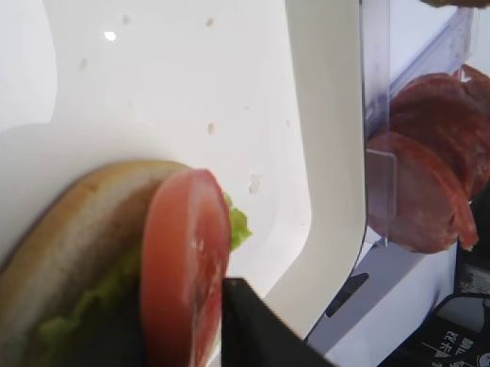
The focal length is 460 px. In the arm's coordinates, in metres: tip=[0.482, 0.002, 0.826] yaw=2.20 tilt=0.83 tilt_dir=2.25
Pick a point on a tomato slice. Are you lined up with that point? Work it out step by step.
Tomato slice: pixel (187, 228)
Spot straight below the gripper: (110, 270)
Error right in the image: about -0.014 m (as if seen from straight overhead; perspective puts the point's pixel right of the landing spot)
Error up in the image: about 0.030 m
Image right, in the arm's axes = (cos(yaw), sin(yaw)) = (cos(2.20), sin(2.20)) = (-0.589, 0.808)
Image up, in the arm's axes = (-sin(yaw), cos(yaw)) = (-0.808, -0.589)
Move = error right * image right + error up * image up = -0.014 * (-0.589, 0.808) + 0.030 * (-0.808, -0.589) = (-0.016, -0.029) m
Target = tip + move = (0.482, 0.002) + (-0.016, -0.029) = (0.466, -0.027) m
Length of the move = sqrt((-0.016)^2 + (-0.029)^2) = 0.033 m
Lined up (within 0.02 m)? 0.033 >= 0.02, so no
